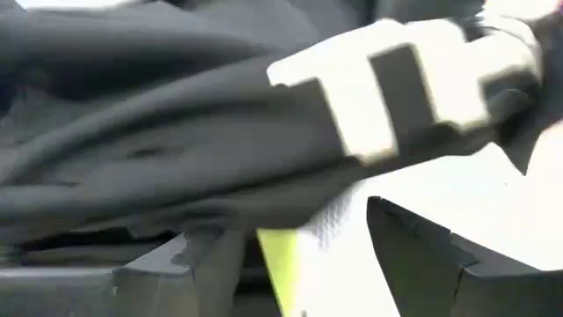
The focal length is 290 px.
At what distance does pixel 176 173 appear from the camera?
7.4 centimetres

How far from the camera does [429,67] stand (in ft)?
0.206

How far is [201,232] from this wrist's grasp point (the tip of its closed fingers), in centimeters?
4.7

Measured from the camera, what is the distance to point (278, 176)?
0.071 metres

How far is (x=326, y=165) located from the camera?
2.70 inches

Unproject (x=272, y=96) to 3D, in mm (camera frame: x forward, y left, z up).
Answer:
(68, 3, 15)

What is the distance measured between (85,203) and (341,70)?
2.97 inches

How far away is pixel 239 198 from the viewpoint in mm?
76

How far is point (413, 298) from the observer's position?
0.076 m

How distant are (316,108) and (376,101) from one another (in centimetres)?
1.4

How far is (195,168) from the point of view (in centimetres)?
7.3

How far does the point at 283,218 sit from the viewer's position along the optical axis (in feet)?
0.253

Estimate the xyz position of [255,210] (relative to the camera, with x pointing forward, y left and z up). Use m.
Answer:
(0.075, 0.008, -0.013)

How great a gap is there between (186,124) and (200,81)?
0.012 m

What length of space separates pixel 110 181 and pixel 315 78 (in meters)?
0.061

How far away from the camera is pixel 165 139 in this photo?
0.077 meters

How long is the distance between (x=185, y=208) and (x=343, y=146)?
0.045 metres

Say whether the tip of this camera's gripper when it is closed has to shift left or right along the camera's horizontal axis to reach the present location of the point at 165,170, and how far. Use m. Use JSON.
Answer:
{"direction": "left", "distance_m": 0.041}

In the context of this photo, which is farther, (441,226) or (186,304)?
(441,226)

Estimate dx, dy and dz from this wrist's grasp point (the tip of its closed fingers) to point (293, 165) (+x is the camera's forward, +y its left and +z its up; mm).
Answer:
(-41, 8, 18)

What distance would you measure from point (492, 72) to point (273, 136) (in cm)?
5.3

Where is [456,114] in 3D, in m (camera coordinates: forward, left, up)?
(0.063, -0.038, 0.011)

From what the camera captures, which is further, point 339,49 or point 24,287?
point 339,49

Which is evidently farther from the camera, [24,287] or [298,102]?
[298,102]
